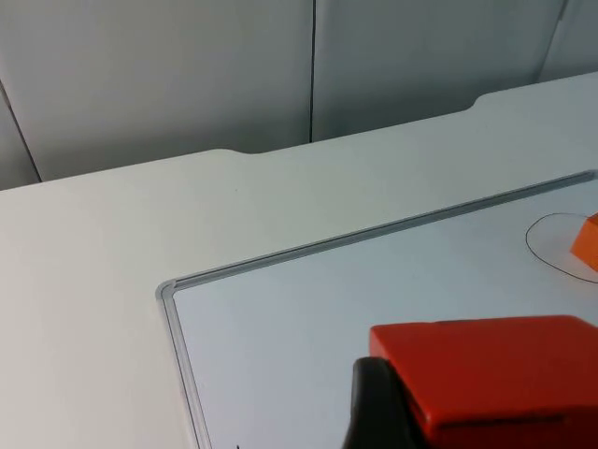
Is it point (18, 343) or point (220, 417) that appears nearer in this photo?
point (220, 417)

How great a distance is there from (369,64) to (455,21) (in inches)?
5.33

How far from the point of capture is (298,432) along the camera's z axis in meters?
0.503

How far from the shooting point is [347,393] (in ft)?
1.736

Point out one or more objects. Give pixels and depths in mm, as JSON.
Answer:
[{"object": "red cube", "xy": [491, 373], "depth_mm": 110}]

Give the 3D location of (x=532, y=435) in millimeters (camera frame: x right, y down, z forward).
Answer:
(39, 34, 99)

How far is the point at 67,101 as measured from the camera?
28.88 inches

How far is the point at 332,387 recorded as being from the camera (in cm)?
53.3

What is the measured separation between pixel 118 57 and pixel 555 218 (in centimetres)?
56.8

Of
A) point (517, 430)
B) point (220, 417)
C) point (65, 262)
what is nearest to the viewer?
point (517, 430)

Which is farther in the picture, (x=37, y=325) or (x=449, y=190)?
(x=449, y=190)

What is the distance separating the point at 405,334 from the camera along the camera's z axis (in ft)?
0.424

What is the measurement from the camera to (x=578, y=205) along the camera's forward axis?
0.716 meters

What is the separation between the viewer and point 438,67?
2.880 ft

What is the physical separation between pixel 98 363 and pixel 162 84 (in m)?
0.380

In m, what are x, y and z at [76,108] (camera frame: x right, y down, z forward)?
(-0.291, -0.162, 0.745)

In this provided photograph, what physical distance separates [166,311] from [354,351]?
0.198 meters

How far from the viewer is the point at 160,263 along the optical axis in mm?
646
